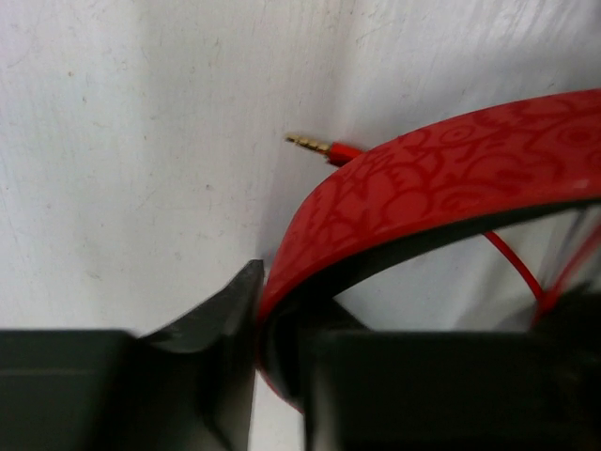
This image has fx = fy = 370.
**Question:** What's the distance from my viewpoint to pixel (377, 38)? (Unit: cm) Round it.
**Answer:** 10 cm

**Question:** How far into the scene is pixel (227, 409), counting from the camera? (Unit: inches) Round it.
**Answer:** 3 in

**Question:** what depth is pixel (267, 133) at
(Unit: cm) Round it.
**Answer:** 12 cm

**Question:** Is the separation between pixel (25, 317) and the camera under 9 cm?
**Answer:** no

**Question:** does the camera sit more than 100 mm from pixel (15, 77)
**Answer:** yes

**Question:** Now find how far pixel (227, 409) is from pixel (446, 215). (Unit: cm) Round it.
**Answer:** 5 cm

